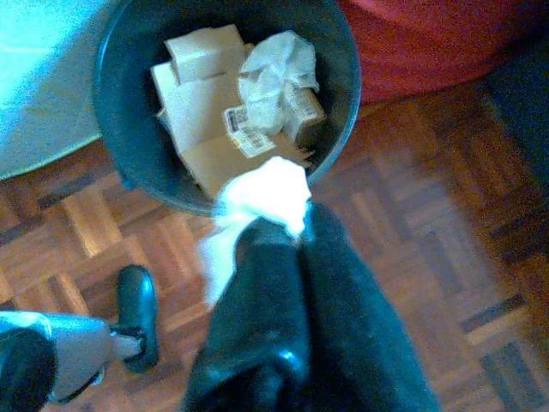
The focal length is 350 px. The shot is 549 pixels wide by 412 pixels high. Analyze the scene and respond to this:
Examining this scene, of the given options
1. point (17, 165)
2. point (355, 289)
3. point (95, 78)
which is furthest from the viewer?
point (17, 165)

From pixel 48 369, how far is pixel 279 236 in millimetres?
348

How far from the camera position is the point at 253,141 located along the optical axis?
1.627ft

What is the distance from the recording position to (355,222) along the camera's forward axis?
2.243 feet

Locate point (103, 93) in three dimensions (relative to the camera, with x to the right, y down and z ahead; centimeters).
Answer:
(-19.9, -12.5, 40.7)

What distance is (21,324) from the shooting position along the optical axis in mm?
313

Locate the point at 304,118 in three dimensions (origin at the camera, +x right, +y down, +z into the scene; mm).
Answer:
(41, -108, 457)

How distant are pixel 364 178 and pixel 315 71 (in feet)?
0.90

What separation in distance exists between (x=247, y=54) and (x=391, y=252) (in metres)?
0.46

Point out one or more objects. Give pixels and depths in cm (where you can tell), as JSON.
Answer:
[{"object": "crumpled clear wrapper", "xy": [274, 74]}, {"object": "dark round bin", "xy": [137, 163], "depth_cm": 42.1}]

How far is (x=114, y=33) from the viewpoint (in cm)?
40.3

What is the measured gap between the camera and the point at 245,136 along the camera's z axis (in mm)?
496

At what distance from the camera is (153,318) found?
649 millimetres

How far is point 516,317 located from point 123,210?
808 mm

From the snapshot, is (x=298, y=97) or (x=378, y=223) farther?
(x=378, y=223)

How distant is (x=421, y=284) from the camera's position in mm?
691

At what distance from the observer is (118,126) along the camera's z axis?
16.84 inches

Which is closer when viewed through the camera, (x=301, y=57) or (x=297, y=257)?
(x=297, y=257)
